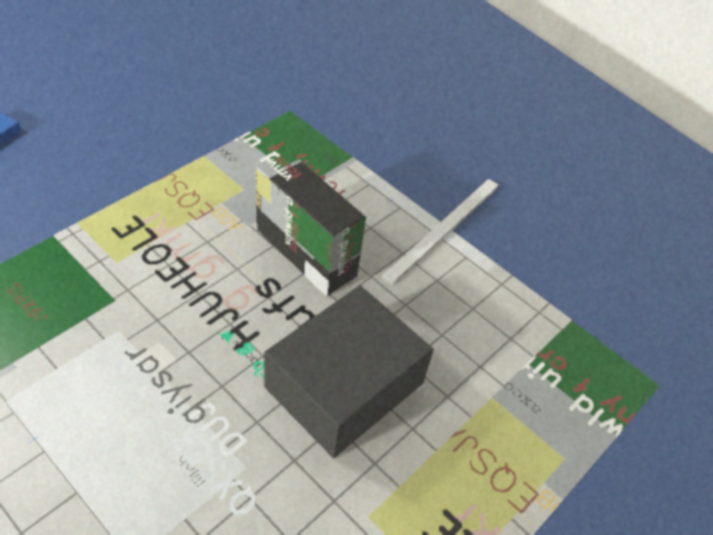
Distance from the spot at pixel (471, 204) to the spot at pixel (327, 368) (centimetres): 19.9 centimeters
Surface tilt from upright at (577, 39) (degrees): 0°
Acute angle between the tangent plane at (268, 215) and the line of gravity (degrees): 0°
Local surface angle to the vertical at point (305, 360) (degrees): 90°
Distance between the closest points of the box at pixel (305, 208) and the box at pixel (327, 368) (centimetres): 2.5 centimeters
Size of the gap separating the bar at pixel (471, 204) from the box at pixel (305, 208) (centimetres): 1.6 centimeters
